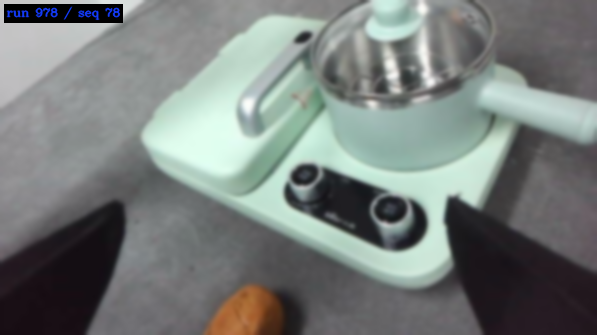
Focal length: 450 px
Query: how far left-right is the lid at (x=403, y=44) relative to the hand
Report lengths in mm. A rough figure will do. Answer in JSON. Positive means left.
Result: {"left_mm": -103}
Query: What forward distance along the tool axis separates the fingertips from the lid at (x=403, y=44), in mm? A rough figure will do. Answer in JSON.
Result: {"value_mm": 282}
